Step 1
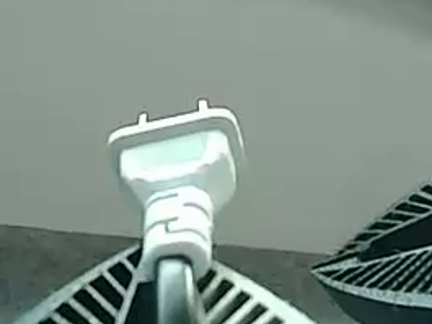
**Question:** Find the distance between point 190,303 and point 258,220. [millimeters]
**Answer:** approx 482 millimetres

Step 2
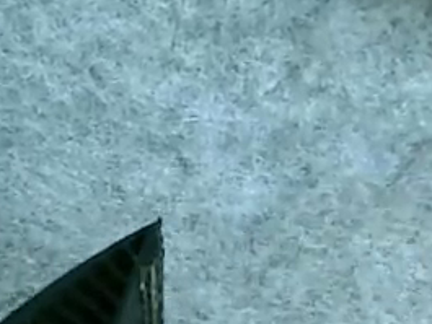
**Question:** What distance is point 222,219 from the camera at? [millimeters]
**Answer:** I'd estimate 157 millimetres.

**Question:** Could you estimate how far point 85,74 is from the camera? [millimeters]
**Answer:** It's 136 millimetres away.

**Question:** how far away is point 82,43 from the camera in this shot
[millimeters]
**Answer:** Depth: 132 millimetres.

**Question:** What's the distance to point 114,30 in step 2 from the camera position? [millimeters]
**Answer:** Around 130 millimetres.

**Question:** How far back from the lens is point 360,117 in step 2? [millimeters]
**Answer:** About 142 millimetres from the camera.

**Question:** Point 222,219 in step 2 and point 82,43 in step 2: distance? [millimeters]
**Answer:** Around 49 millimetres.

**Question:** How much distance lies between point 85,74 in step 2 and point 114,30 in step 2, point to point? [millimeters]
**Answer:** Looks like 11 millimetres.

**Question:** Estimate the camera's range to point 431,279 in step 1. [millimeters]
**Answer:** About 152 millimetres from the camera.

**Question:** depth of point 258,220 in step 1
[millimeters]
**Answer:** Around 589 millimetres.

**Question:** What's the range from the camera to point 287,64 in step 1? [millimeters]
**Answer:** 546 millimetres or so.

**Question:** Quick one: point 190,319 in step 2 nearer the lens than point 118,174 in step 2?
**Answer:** nope

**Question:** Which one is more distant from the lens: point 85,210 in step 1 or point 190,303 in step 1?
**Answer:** Point 85,210 in step 1.

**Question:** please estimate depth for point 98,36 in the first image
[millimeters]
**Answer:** Close to 477 millimetres.

